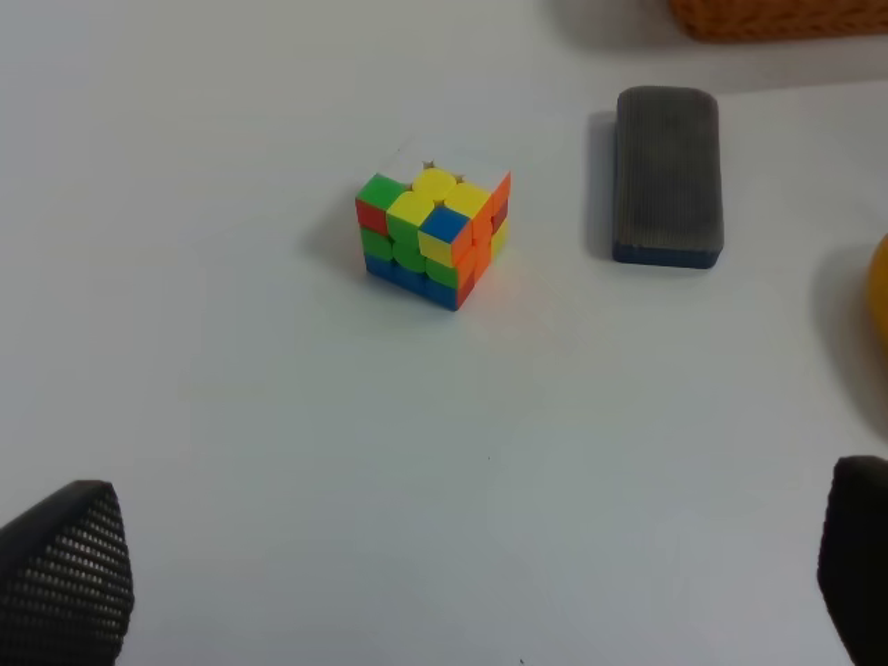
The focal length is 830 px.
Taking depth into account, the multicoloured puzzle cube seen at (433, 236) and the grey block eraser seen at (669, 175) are 12.8 cm apart.
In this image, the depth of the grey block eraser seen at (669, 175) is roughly 38.5 cm.
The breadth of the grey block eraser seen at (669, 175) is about 4.8 cm.
